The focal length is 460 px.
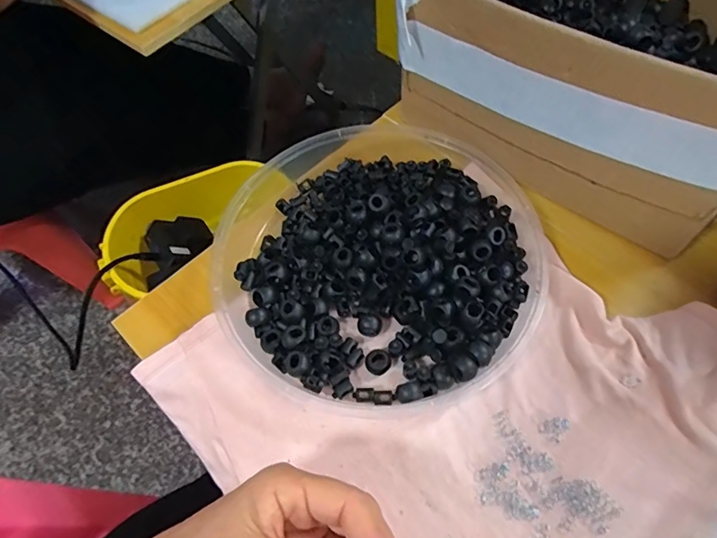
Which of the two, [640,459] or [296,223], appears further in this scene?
[296,223]

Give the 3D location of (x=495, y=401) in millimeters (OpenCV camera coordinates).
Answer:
(92, 89, 307)

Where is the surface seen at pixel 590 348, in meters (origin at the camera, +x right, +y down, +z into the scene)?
(0.164, 0.056, 0.319)

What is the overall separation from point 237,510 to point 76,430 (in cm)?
76.3

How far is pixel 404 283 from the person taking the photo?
329 millimetres

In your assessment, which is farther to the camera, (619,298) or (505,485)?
(619,298)

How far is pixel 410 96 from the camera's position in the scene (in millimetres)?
410

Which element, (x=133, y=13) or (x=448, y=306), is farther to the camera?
(x=133, y=13)

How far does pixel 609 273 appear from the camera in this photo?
1.157 feet

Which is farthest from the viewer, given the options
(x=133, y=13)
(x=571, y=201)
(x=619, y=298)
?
(x=133, y=13)

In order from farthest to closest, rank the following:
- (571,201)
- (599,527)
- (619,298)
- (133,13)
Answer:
(133,13) > (571,201) > (619,298) > (599,527)

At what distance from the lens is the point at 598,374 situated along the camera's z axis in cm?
31.0

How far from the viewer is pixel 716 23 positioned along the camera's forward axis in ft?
1.27

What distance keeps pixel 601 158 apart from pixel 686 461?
0.20 meters

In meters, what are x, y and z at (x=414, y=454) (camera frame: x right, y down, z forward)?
(0.037, 0.119, 0.296)

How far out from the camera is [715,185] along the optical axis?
285 mm

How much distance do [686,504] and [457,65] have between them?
32.7 cm

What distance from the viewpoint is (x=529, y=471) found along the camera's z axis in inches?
11.25

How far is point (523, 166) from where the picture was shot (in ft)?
1.25

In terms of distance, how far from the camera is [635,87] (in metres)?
0.26

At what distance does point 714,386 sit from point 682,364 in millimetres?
23

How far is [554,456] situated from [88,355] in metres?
0.88
